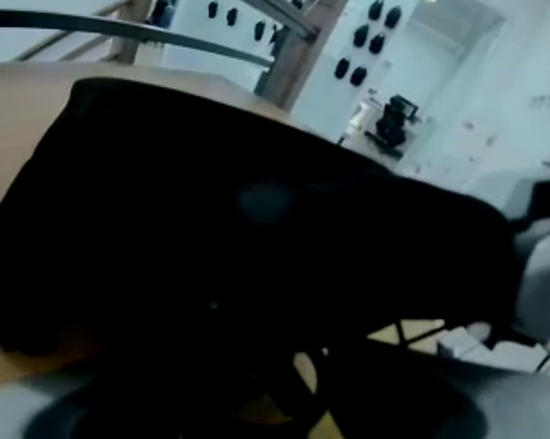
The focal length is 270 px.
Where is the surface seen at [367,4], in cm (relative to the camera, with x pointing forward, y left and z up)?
(252.8, -109.0, 239.2)

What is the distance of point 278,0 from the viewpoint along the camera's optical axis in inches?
29.82

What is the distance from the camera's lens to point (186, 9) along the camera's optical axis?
3.078m

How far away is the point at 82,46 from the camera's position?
1392 mm

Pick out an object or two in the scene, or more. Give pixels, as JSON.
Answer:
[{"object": "hair dryer", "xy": [196, 430]}, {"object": "bag", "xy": [236, 222]}]

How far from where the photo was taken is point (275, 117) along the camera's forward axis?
22.83 inches

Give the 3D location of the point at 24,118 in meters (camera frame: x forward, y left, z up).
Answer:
(0.184, 0.230, 0.093)

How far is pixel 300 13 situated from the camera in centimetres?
92.8

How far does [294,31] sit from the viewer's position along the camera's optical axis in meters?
1.007

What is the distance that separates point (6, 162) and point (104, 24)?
462mm

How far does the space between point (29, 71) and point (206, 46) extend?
54.8 centimetres

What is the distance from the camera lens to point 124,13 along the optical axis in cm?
154.4

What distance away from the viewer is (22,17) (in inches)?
10.62
